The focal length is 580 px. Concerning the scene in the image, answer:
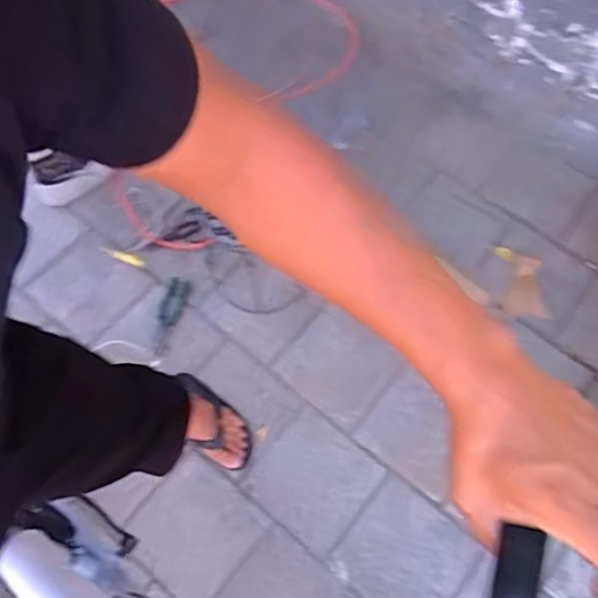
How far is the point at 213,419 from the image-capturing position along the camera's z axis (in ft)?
4.286

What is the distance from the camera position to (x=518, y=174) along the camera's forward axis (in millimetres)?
1644

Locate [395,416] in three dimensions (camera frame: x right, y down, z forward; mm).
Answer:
(226, 274, 1366)

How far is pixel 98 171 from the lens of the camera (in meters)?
1.562

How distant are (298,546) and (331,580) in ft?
0.316

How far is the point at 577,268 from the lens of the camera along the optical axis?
4.931 ft

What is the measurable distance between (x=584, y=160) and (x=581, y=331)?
0.566 metres

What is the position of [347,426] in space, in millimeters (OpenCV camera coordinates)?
(114, 298, 1365)

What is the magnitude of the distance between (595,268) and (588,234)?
0.107 metres

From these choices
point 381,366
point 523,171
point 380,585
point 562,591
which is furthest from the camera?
point 523,171

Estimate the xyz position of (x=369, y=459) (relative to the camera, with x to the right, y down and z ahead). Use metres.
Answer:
(0.160, 0.366, 1.327)

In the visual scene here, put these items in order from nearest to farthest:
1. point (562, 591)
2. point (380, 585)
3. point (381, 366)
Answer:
1. point (562, 591)
2. point (380, 585)
3. point (381, 366)

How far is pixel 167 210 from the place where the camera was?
60.54 inches

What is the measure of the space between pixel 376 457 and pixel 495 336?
101.1cm

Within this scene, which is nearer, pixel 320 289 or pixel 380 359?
pixel 320 289

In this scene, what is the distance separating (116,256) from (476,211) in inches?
38.35

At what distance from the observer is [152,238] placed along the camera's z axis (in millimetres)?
1536

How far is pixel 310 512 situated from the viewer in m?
1.286

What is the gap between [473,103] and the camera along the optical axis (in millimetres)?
1753

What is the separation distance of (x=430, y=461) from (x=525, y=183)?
2.718 feet

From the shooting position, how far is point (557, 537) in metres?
0.354

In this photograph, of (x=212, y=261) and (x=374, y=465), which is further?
(x=212, y=261)

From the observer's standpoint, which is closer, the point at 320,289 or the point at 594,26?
the point at 320,289
